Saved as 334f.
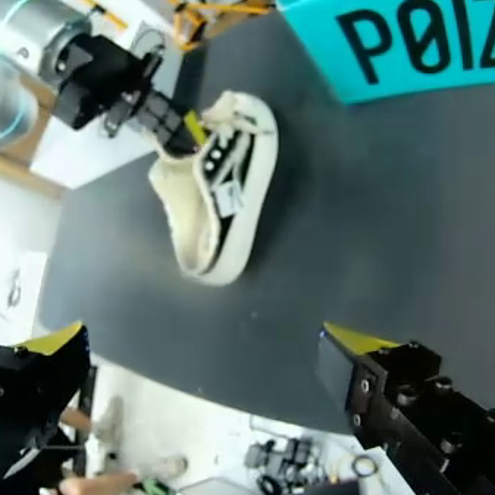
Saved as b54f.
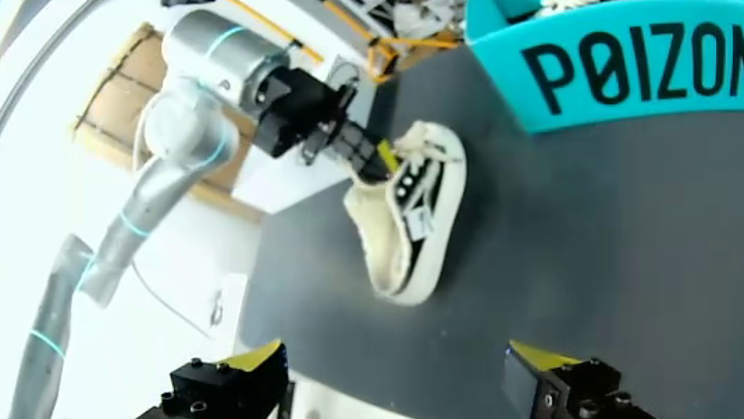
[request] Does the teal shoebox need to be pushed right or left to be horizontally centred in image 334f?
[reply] left
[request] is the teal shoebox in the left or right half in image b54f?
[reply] right
